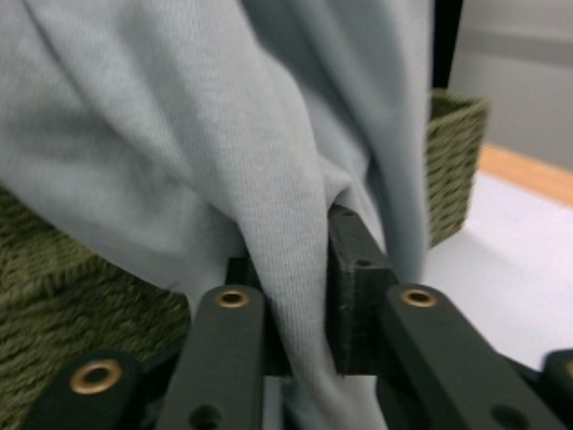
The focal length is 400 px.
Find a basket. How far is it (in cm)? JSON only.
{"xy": [457, 113], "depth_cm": 28.0}
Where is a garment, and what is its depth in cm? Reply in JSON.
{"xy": [185, 117], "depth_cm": 7.6}
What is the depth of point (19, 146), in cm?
9.5
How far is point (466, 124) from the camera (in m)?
0.286
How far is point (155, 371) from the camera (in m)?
0.067
